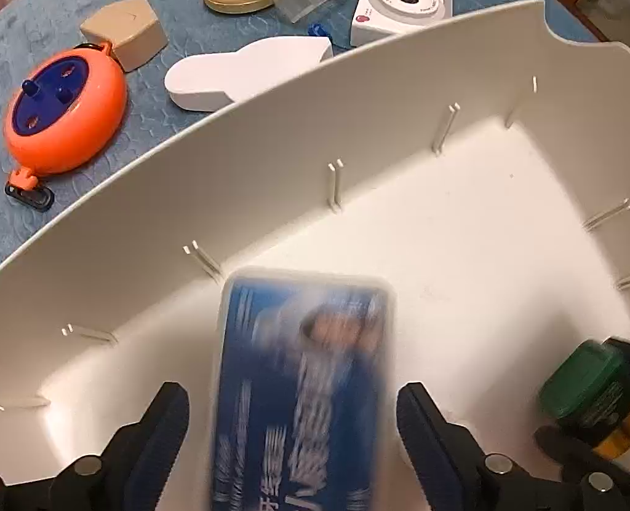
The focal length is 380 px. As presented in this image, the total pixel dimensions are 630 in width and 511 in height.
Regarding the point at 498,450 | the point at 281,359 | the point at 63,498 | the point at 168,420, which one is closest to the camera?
the point at 63,498

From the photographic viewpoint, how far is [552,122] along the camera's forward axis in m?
0.15

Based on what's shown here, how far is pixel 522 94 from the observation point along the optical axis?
0.509 feet

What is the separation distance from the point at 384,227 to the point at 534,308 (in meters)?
0.08

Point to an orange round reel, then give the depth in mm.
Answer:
[66,112], 145 mm

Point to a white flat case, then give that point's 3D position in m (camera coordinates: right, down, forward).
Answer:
[244,68], at (-0.033, -0.092, 0.166)

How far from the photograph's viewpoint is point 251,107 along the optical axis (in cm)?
8.4

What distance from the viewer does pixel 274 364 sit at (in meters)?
0.12

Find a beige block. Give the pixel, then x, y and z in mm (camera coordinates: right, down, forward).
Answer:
(124, 32), at (-106, -133, 171)

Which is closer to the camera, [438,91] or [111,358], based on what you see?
[438,91]

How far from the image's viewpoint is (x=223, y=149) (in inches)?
3.62

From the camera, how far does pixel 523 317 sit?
0.501 ft

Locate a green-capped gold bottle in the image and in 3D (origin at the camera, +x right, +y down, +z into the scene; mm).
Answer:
(589, 391), at (108, 49, 112)

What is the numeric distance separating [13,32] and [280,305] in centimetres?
35.5

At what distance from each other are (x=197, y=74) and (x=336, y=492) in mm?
191

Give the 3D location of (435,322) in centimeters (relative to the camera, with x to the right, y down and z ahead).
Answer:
(5.1, 2.7, 15.2)

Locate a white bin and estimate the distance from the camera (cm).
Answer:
[411,65], 10.2 cm

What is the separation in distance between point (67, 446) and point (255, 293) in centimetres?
12.5

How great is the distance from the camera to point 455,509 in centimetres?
6.5

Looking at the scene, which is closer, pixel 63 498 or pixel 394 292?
pixel 63 498

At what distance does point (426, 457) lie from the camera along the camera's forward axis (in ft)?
0.28

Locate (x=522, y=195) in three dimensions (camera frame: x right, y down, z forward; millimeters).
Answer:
(103, -32, 168)

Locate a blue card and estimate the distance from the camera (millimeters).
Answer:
[303, 404], 113 millimeters
